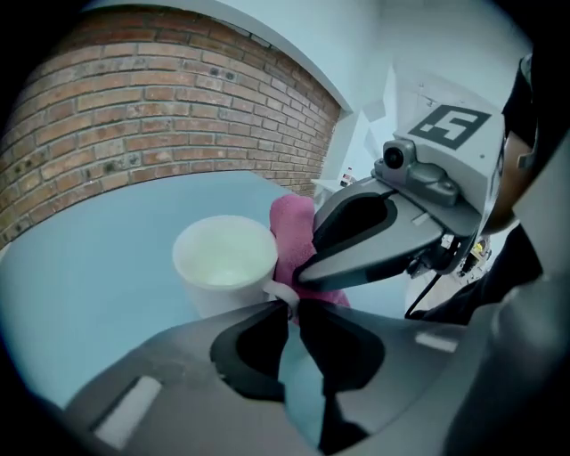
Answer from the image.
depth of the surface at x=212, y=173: 53.1 cm
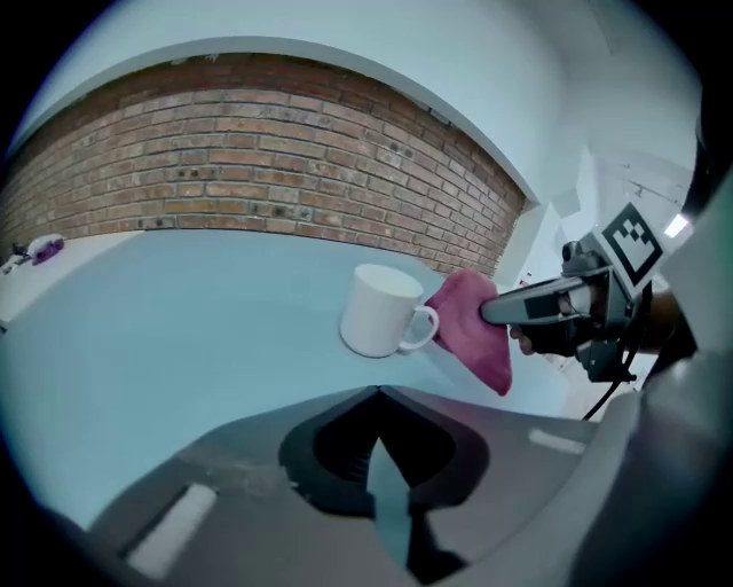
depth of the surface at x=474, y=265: 106.0 cm
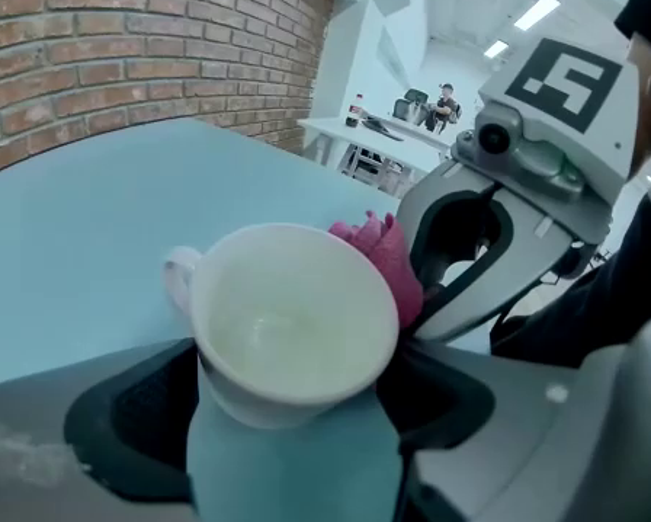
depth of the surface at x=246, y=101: 65.5 cm
